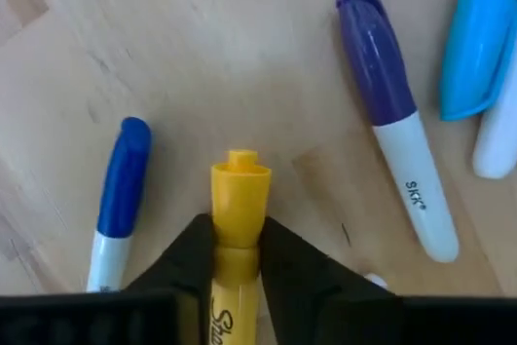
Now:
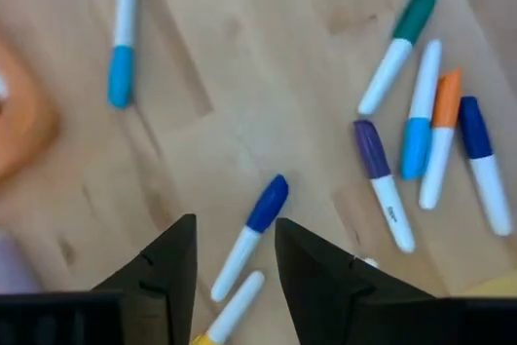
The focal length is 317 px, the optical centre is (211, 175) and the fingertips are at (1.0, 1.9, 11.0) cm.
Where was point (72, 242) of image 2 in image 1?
out of view
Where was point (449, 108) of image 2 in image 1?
out of view
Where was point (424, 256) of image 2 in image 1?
[479, 265]
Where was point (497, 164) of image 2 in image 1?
out of view
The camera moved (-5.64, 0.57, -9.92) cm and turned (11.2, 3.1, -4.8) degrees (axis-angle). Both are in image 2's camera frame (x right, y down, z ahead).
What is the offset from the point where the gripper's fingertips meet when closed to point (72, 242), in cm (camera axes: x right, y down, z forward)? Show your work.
Same point in image 1: out of view, so can't triangulate
Depth: about 20.8 cm
Right of the camera = (x - centre x) * depth / focal length = (72 - 211) * 20.8 / 317 = -9.1 cm
Down from the camera = (y - centre y) * depth / focal length = (242 - 175) * 20.8 / 317 = 4.4 cm
Offset = (right, down, depth) - fingertips = (-9.1, 4.4, 20.8) - (1.0, 1.9, 11.0) = (-10.1, 2.5, 9.8) cm
Between the fingers? no
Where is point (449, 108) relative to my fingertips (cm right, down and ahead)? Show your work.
Same point in image 1: out of view, so can't triangulate
Depth: about 19.2 cm
Right of the camera: about 14.7 cm
Down from the camera: about -4.1 cm
Offset = (right, down, depth) - fingertips = (14.7, -4.1, 19.2) - (1.0, 1.9, 11.0) = (13.7, -6.0, 8.2) cm
Between the fingers? no
